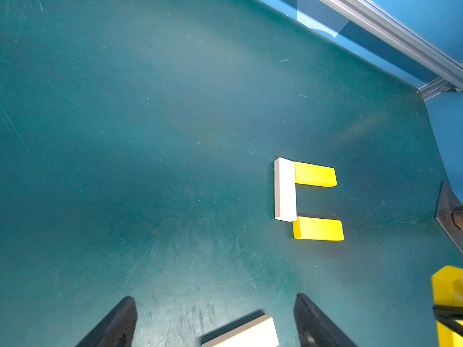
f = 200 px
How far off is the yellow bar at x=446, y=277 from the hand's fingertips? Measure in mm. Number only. 251
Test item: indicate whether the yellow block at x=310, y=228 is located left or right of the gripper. right
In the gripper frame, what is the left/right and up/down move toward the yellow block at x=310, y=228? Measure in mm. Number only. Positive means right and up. 135, -98
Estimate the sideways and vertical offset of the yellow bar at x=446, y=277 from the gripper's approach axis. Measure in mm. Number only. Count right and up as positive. 228, -80
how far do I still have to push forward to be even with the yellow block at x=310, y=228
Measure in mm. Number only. 157
